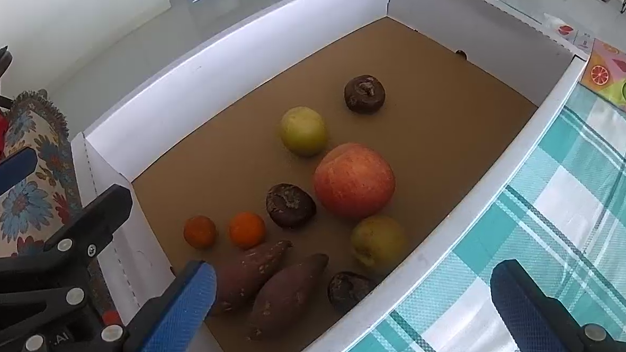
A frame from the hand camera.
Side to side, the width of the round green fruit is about 50 mm.
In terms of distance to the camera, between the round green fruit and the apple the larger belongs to the round green fruit.
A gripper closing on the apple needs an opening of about 64 mm.
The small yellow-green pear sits 245 mm from the camera.
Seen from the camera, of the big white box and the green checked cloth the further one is the green checked cloth.
